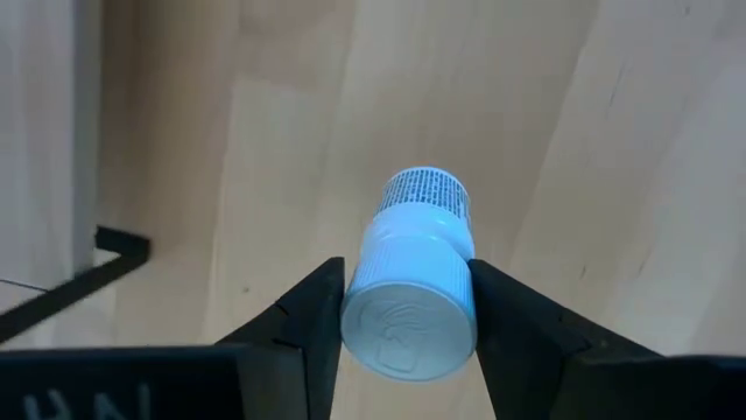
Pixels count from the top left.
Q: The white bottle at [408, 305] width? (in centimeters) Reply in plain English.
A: The physical width of the white bottle at [408, 305] comes out to 2.9cm.
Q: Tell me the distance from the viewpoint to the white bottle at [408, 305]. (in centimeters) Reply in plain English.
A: Seen from the camera, the white bottle at [408, 305] lies at a depth of 8.8cm.
